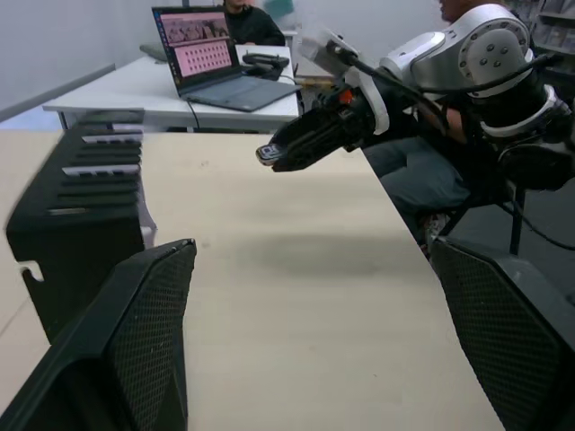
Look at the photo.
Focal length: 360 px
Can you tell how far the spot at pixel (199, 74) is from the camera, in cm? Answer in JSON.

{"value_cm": 99.8}

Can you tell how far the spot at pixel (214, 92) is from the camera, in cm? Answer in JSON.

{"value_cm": 99.1}

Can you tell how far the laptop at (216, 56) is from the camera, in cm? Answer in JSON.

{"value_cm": 104.0}

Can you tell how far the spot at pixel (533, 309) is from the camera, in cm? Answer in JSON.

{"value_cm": 6.2}

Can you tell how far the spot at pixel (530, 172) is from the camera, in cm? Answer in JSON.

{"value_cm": 34.6}

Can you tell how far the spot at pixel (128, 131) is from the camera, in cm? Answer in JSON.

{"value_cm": 19.0}

